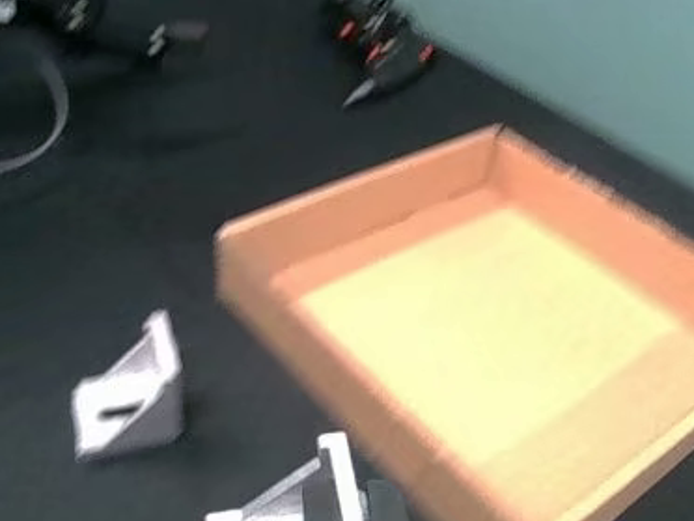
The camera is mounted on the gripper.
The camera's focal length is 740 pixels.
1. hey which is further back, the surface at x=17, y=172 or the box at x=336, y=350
The surface at x=17, y=172, it's more distant.
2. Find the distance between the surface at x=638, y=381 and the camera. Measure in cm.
The depth is 36.4cm.
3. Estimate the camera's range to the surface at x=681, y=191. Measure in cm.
The surface at x=681, y=191 sits about 50.7cm away.
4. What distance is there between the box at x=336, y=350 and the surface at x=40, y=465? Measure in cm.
I'd say 12.7cm.
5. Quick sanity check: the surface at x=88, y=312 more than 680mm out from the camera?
No.
